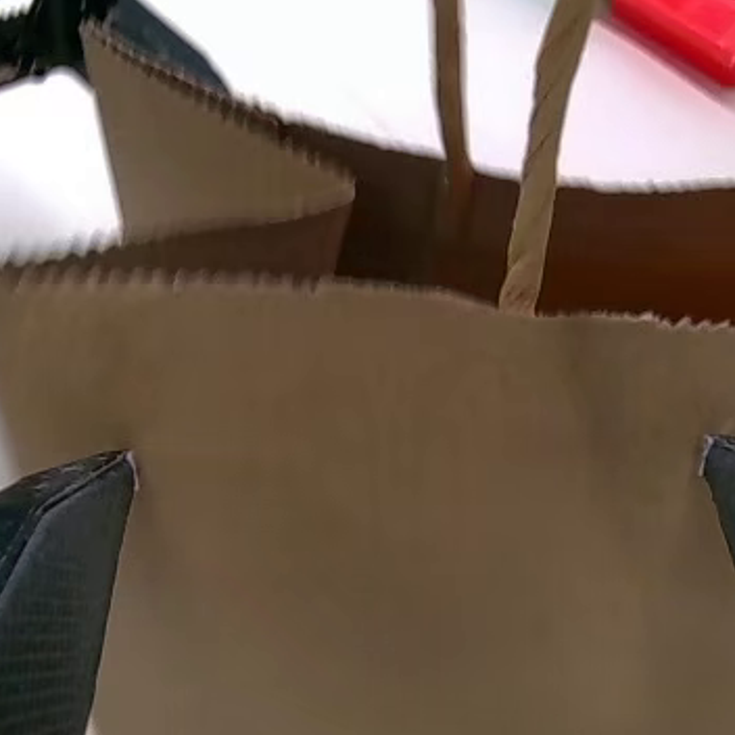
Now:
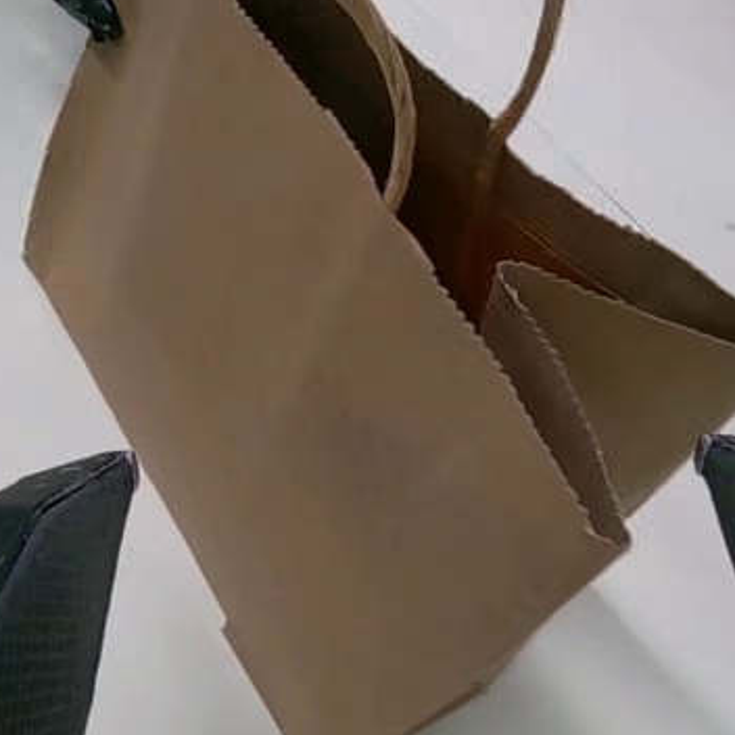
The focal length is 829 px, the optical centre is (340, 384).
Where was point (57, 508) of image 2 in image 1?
on the gripper
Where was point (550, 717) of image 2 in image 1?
out of view
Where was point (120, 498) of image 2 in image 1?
on the gripper
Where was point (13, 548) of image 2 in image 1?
on the gripper
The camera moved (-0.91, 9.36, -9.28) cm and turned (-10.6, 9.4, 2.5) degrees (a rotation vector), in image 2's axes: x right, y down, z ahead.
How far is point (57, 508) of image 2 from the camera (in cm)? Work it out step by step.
In image 1: it moves with the camera, so can't triangulate
Depth by eye ≈ 7.9 cm
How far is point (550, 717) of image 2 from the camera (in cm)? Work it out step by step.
In image 1: out of view, so can't triangulate
Depth by eye ≈ 21.8 cm
